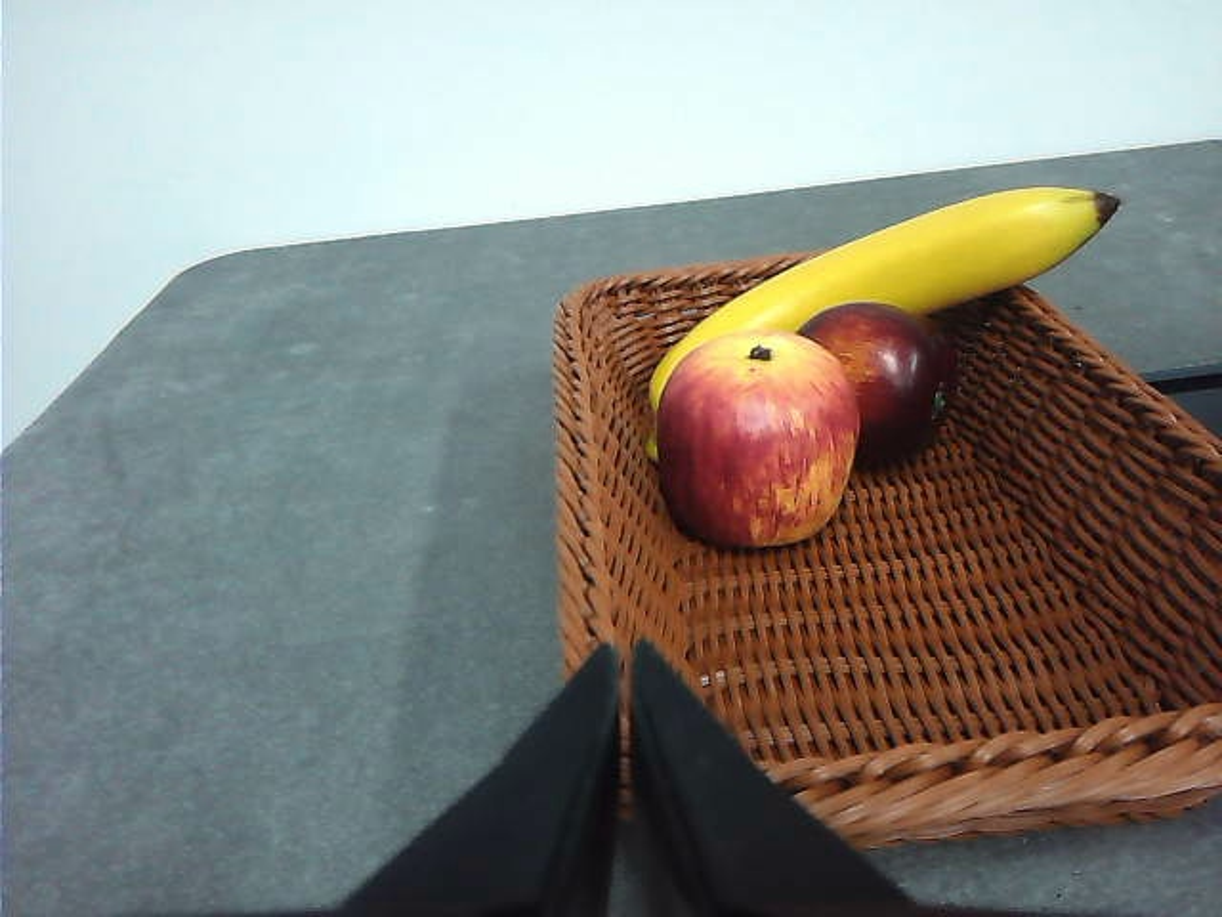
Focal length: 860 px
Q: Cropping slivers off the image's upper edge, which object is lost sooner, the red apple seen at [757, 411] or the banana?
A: the banana
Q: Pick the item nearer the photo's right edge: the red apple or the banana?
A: the banana
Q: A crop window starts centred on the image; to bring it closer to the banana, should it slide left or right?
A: right
